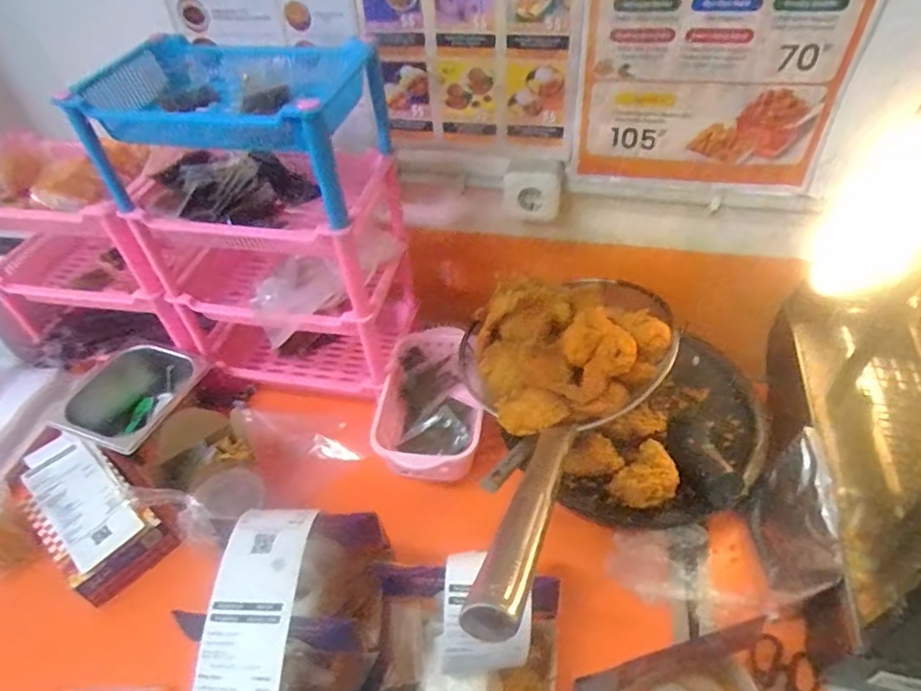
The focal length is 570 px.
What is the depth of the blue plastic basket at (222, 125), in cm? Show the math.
Endpoints: (54, 102), (386, 113)
Actual size ≈ 37.4 cm
Apparent size = √((386 − 54)² + (113 − 102)²) = 332 px
Depth = focal length × actual size / apparent size = 570 × 37.4 / 332 = 64.2 cm
